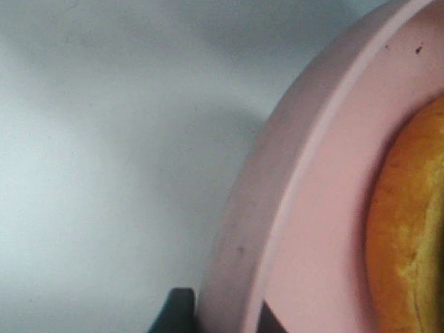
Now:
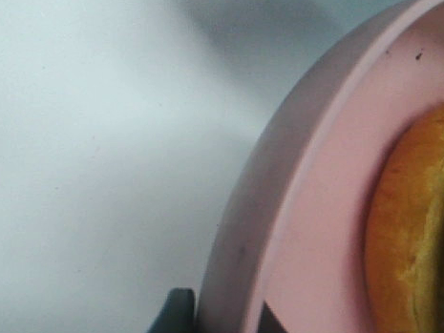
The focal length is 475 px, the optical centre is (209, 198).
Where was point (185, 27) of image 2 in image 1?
out of view
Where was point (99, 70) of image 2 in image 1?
out of view
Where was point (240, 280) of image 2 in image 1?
moved
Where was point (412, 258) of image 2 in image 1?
moved
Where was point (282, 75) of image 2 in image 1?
[150, 109]
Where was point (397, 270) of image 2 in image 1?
moved
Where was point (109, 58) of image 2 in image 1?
out of view
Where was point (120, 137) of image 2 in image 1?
out of view
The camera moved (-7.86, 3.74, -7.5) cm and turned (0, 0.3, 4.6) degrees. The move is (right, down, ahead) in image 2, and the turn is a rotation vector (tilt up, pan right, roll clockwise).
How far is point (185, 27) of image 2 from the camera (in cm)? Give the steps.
Same point in image 1: out of view, so can't triangulate
Depth ~ 25.0 cm
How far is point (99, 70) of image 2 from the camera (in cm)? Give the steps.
Same point in image 1: out of view, so can't triangulate
Depth ~ 22.1 cm
